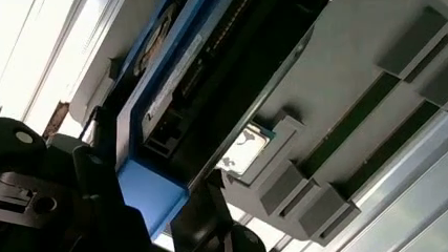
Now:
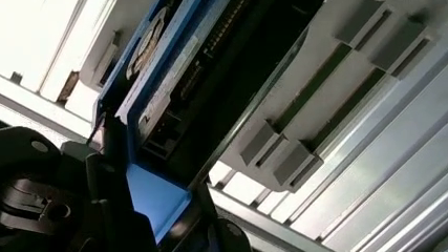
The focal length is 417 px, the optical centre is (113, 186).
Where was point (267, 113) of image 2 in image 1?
[293, 153]
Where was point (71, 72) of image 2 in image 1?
[59, 104]
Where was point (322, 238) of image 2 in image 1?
out of view
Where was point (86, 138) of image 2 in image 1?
hidden
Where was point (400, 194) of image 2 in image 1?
[443, 242]
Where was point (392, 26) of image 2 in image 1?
out of view
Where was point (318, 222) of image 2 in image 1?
out of view
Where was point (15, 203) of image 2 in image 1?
moved
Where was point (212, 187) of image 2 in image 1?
hidden
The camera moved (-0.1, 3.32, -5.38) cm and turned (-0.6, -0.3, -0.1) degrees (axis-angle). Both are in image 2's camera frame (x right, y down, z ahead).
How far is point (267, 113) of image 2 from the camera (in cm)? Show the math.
In image 1: (293, 153)
Lens distortion: small
Corrected for the turn = (293, 153) rotated by (0.6, 0.3, 0.1) degrees = (296, 149)
Shift in y = 149 - 113 = 36 px
Pixels from centre = 149 - 186 = -37 px
Depth = (focal length × move down - pixels from centre × move ahead) / shift = (417 × 3.32 - (-37) × (-5.38)) / 36 = (1384.44 - 199.06) / 36 = 1185.38 / 36 = 32.9 cm
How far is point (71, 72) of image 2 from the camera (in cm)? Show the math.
In image 1: (59, 104)
Lens distortion: small
Corrected for the turn = (59, 104) rotated by (0.6, 0.3, 0.1) degrees = (61, 99)
Shift in y = 99 - 72 = 27 px
Pixels from centre = 99 - 186 = -87 px
Depth = (focal length × move down - pixels from centre × move ahead) / shift = (417 × 3.32 - (-87) × (-5.38)) / 27 = (1384.44 - 468.06) / 27 = 916.38 / 27 = 33.9 cm
